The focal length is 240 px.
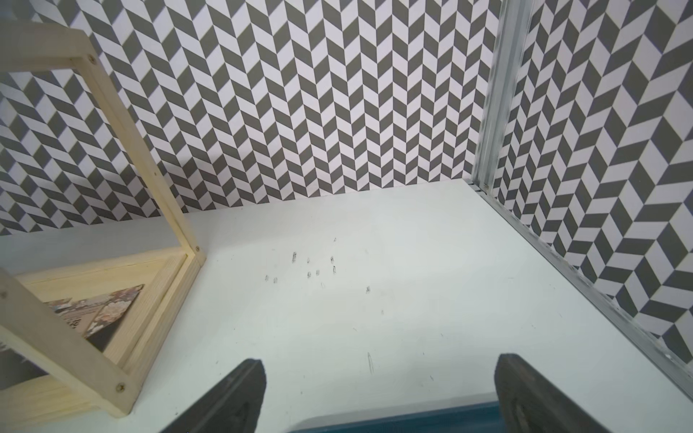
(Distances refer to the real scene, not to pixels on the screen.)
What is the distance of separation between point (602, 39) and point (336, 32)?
1.075 ft

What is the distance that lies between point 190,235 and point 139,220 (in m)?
0.23

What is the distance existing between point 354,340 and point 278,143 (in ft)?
1.15

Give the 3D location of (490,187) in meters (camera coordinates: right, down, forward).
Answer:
(0.258, -0.073, 0.493)

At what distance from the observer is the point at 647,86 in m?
0.23

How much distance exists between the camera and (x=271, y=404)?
7.23 inches

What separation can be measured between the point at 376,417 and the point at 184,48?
1.611ft

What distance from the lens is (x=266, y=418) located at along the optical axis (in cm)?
17.6

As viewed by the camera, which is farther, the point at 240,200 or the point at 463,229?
the point at 240,200

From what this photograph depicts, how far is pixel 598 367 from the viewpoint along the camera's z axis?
0.641 feet

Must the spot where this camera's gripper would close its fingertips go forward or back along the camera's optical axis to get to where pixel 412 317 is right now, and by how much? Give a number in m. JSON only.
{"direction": "forward", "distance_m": 0.146}

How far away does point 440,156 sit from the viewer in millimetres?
486

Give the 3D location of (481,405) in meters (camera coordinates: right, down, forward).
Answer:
(0.084, 0.120, 0.173)

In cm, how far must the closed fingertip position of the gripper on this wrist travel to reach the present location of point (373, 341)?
13.7

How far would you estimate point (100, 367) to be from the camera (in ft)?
0.56

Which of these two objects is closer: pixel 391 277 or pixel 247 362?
pixel 247 362

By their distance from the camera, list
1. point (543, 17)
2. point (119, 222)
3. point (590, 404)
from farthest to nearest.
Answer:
point (119, 222) → point (543, 17) → point (590, 404)

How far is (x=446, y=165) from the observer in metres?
0.50

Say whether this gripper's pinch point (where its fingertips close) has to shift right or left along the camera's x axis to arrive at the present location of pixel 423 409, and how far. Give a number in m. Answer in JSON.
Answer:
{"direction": "right", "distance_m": 0.043}

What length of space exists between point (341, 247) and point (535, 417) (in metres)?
0.28

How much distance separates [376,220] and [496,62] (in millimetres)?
320

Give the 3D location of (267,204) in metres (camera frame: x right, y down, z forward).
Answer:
(-0.173, -0.036, 0.435)

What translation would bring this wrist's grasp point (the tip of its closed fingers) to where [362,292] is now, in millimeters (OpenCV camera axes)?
(-1, 17, 170)

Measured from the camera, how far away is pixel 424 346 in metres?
0.22

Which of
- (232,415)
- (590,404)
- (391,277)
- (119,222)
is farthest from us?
(119,222)

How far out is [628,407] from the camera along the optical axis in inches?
6.79

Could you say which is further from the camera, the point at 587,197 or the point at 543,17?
the point at 543,17
